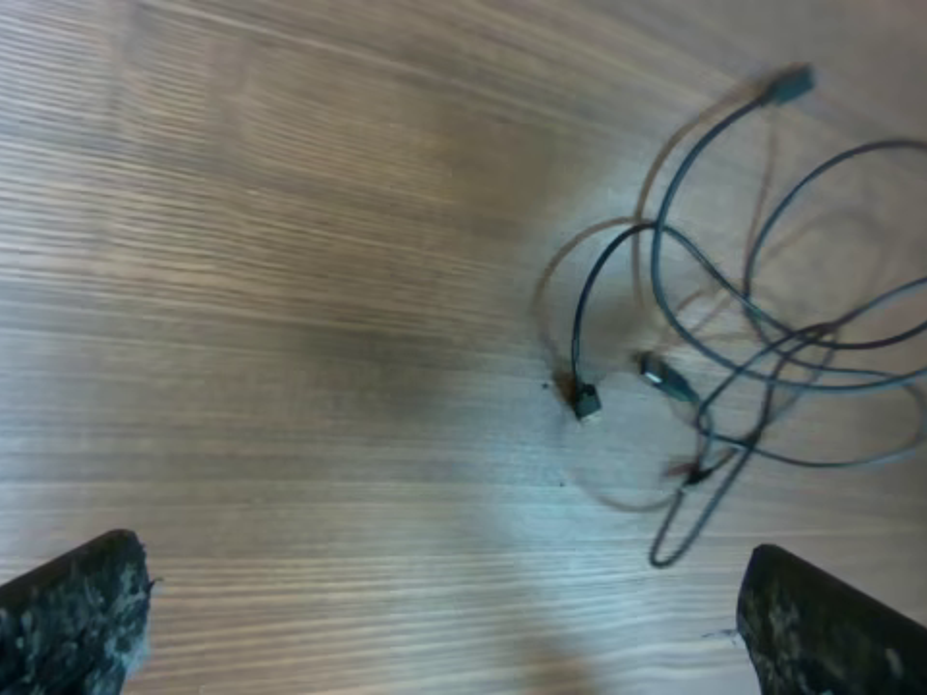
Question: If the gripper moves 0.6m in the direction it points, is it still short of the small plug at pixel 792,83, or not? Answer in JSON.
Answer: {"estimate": false}

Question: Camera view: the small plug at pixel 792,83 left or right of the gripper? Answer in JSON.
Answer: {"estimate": "right"}

